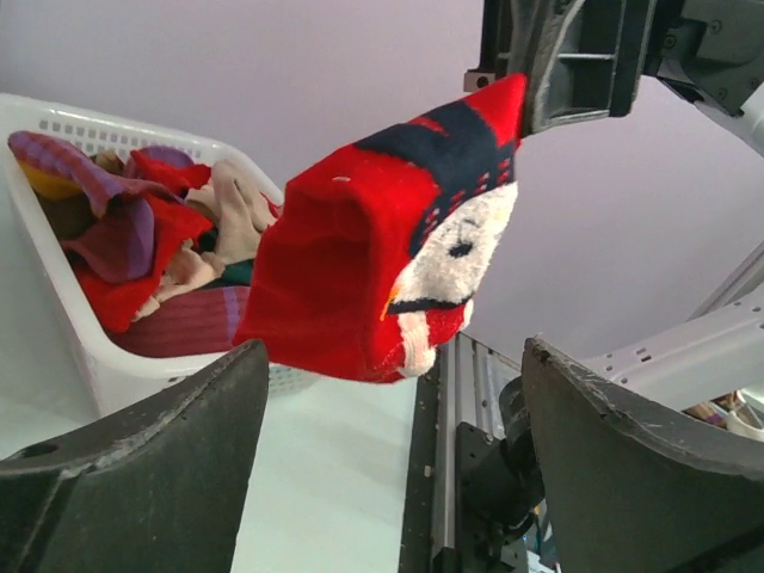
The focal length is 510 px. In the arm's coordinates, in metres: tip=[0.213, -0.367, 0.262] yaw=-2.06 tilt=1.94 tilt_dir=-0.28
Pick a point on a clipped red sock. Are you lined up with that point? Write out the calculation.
Clipped red sock: pixel (377, 245)
Spot straight below the gripper: (385, 364)
Gap right in the image ≈ -0.020 m
Gap up in the image ≈ -0.006 m (measured parallel to the ground, though from here the point appears above the landing spot)
Image right, in the arm's axes = (cos(yaw), sin(yaw)) = (cos(-2.06), sin(-2.06)) = (-0.470, -0.883)
Image up, in the arm's axes = (-sin(yaw), cos(yaw)) = (0.883, -0.470)
Move = gap right × image right + gap up × image up = -0.020 × (-0.470, -0.883) + (-0.006) × (0.883, -0.470) = (0.004, 0.020) m
Target = tip + move = (0.213, -0.367) + (0.004, 0.020) = (0.217, -0.347) m
Distance to move = √(0.004² + 0.020²) = 0.02040 m
Lined up (within 0.02 m)? 0.02040 ≥ 0.02, so no
